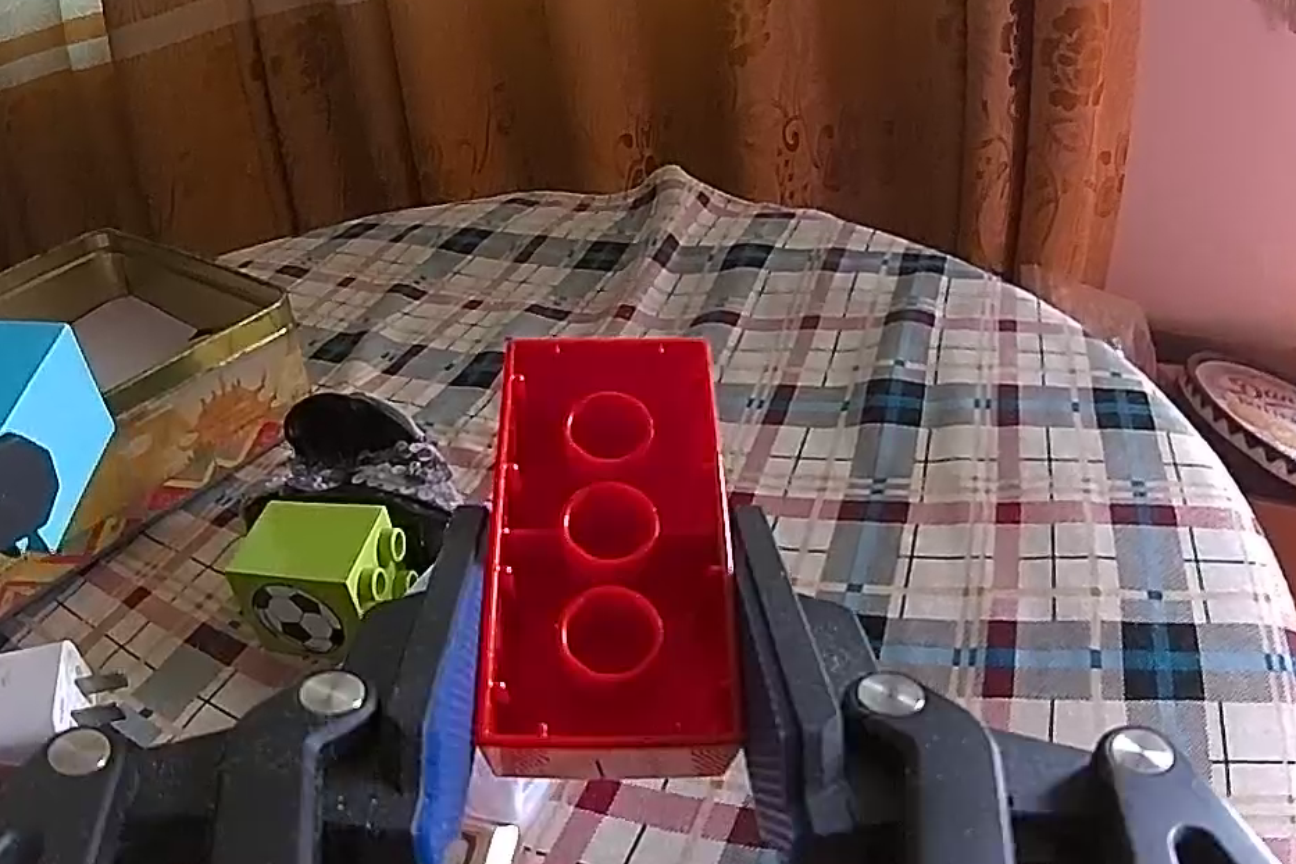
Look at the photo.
the red building block real width ... 3.1 cm
the red building block z distance from camera ... 10.2 cm
